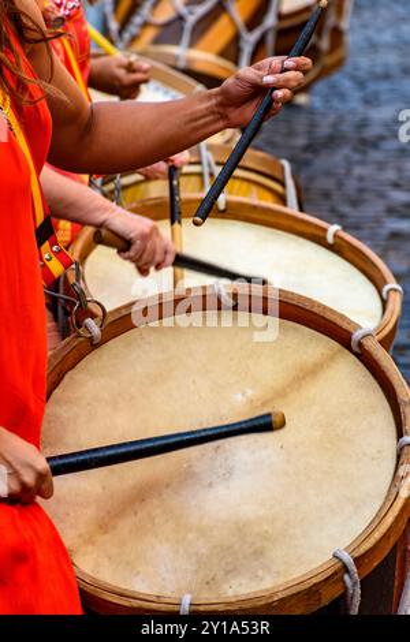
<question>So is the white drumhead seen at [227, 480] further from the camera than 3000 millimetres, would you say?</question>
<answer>No</answer>
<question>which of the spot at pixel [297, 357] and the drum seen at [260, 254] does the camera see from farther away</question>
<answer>The drum seen at [260, 254]</answer>
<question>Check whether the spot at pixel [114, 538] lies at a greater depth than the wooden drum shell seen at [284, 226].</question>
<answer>No</answer>
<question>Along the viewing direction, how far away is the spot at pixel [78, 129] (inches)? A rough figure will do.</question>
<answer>Approximately 70 inches</answer>
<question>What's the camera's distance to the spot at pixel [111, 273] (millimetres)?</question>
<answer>Approximately 2125 millimetres</answer>
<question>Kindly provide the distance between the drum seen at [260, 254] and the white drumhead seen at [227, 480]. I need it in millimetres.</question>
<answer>Approximately 576 millimetres</answer>
